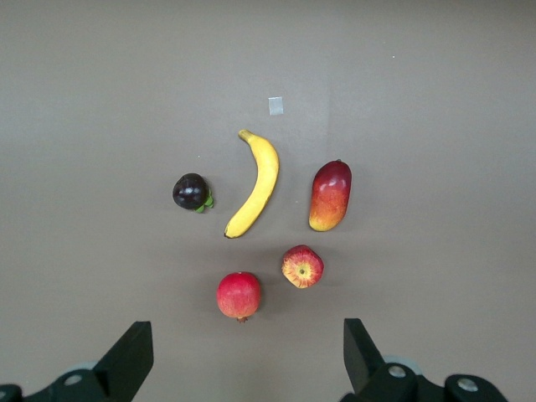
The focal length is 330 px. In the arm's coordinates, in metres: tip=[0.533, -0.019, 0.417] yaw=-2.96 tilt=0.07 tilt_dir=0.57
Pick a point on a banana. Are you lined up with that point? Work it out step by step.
Banana: pixel (259, 185)
Spot straight below the gripper: (280, 212)
Gap right in the image ≈ -0.032 m
Gap up in the image ≈ 0.051 m
Image right, in the arm's axes = (cos(yaw), sin(yaw)) = (cos(-2.96), sin(-2.96)) = (-0.984, -0.181)
Image up, in the arm's axes = (-sin(yaw), cos(yaw)) = (0.181, -0.984)
Move = gap right * image right + gap up * image up = -0.032 * (-0.984, -0.181) + 0.051 * (0.181, -0.984) = (0.041, -0.044) m
New position = tip + move = (0.533, -0.019) + (0.041, -0.044) = (0.574, -0.063) m
Distance to move = sqrt(0.041^2 + (-0.044)^2) = 0.060 m
Lined up (within 0.02 m)? 0.060 >= 0.02, so no
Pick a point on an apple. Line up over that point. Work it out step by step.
Apple: pixel (301, 266)
Spot straight below the gripper: (280, 212)
Gap right in the image ≈ 0.037 m
Gap up in the image ≈ -0.082 m
Image right, in the arm's axes = (cos(yaw), sin(yaw)) = (cos(-2.96), sin(-2.96)) = (-0.984, -0.181)
Image up, in the arm's axes = (-sin(yaw), cos(yaw)) = (0.181, -0.984)
Move = gap right * image right + gap up * image up = 0.037 * (-0.984, -0.181) + (-0.082) * (0.181, -0.984) = (-0.051, 0.074) m
New position = tip + move = (0.533, -0.019) + (-0.051, 0.074) = (0.482, 0.055) m
Distance to move = sqrt((-0.051)^2 + 0.074^2) = 0.090 m
Already lined up (within 0.02 m)? 0.090 >= 0.02, so no
